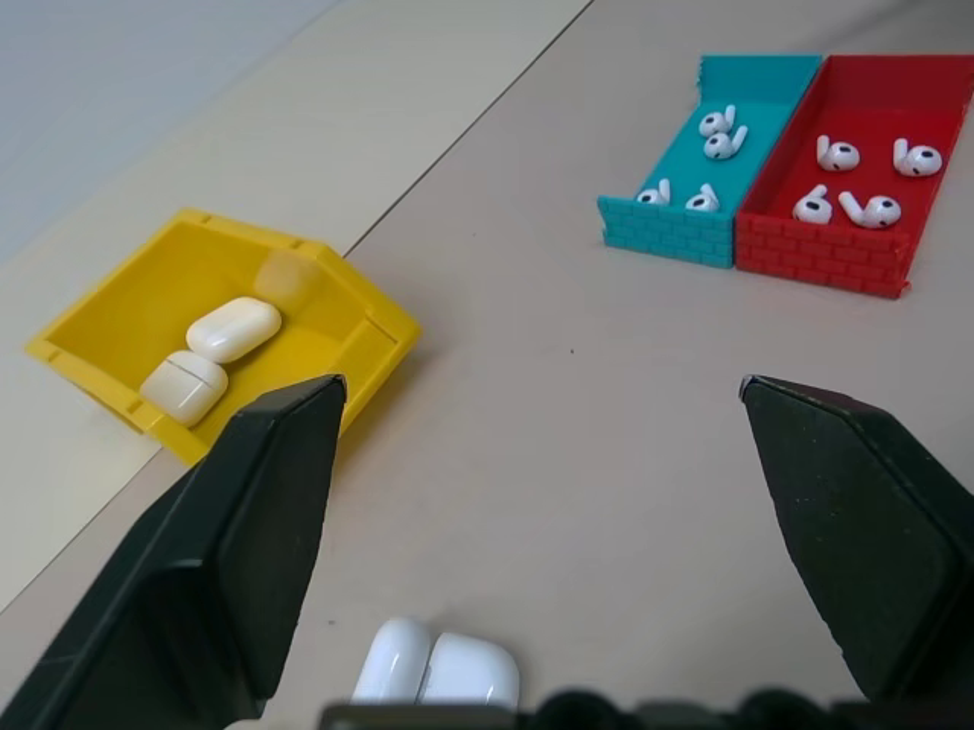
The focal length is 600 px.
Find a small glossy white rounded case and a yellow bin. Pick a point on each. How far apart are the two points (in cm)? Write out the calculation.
Small glossy white rounded case: pixel (245, 323), depth ≈ 34.7 cm
Yellow bin: pixel (124, 341), depth ≈ 34.6 cm
Gap in the image plane ≈ 7.2 cm
Depth gap = 34.7 - 34.6 = 0.1 cm
Straight-line distance = sqrt(gap in the image plane^2 + depth gap^2) = sqrt(7.2^2 + 0.1^2) = 7.2 cm
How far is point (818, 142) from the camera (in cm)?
32.5
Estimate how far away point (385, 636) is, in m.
0.199
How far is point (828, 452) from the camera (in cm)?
7.9
